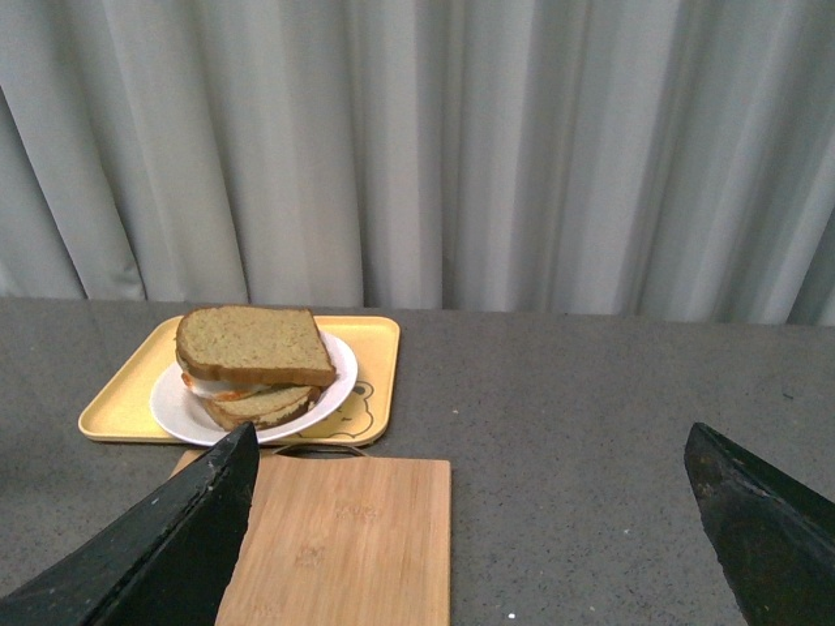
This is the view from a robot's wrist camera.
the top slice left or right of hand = left
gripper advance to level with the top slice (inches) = 13.4
